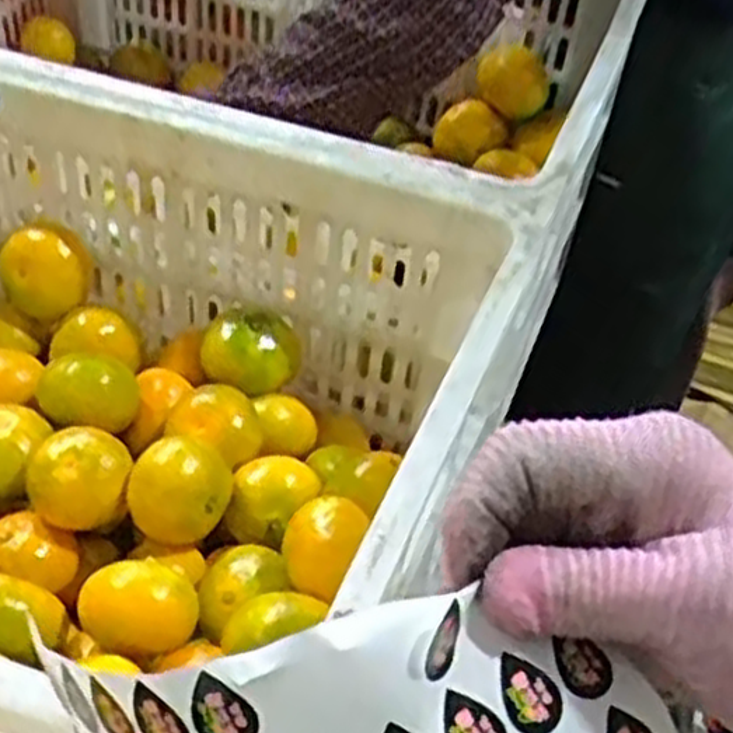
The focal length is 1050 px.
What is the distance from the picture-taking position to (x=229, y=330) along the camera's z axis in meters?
0.716

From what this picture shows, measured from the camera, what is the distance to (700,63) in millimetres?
948

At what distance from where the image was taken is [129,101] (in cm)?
70.7

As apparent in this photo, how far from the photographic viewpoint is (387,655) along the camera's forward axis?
25.3 cm

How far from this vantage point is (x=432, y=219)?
0.653 metres

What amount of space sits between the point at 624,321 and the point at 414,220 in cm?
48.0

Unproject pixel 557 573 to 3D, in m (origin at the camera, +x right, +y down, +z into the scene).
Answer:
(0.049, 0.054, 0.268)

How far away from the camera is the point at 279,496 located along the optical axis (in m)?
0.631

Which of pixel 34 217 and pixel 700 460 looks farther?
pixel 34 217

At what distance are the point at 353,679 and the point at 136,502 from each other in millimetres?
372

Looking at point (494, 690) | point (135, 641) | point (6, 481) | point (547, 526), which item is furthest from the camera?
point (6, 481)

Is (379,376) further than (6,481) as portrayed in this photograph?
Yes

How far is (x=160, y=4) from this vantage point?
1.132 meters

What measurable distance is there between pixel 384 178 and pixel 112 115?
0.604ft

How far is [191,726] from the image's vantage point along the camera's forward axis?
0.259 meters

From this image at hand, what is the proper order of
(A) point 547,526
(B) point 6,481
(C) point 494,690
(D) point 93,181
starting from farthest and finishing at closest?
(D) point 93,181 > (B) point 6,481 > (A) point 547,526 > (C) point 494,690

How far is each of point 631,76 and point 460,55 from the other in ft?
0.619

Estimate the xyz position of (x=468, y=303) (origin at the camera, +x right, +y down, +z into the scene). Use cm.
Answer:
(6.5, -3.9, 67.3)

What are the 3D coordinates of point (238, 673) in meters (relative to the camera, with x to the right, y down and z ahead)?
(-0.032, 0.076, 0.252)

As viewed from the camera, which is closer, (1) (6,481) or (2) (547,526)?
(2) (547,526)

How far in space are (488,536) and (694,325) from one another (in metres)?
0.876

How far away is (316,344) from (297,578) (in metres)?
0.243

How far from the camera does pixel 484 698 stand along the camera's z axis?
10.41 inches
